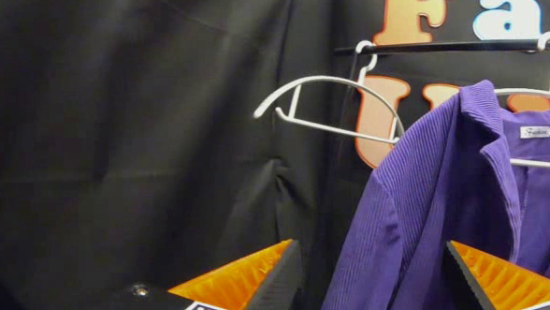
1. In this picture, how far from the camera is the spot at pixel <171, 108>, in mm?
Looks like 623 mm.
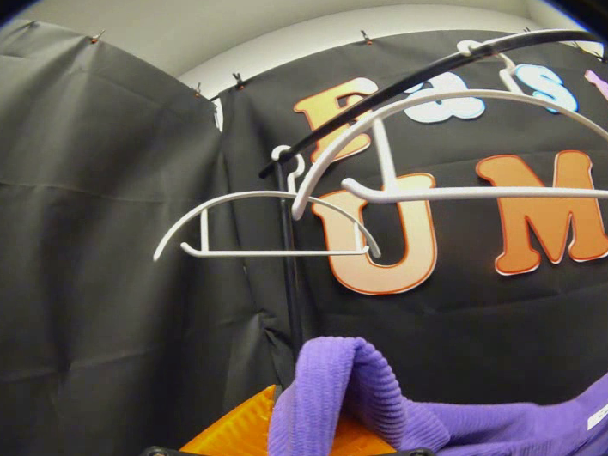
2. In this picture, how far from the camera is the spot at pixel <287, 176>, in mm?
Looks like 415 mm.
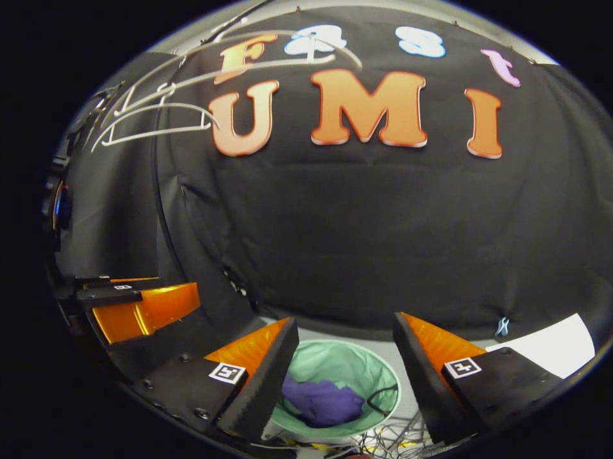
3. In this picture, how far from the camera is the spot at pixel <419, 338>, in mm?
Looks like 94 mm.
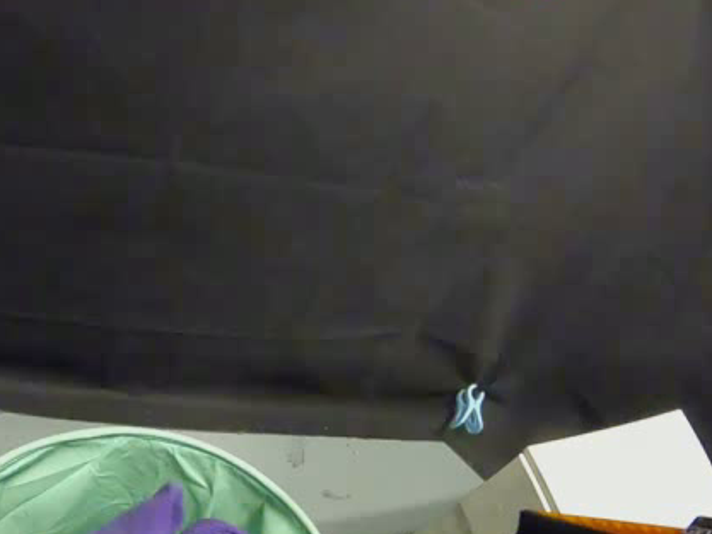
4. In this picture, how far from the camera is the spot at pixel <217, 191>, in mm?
Looks like 630 mm.
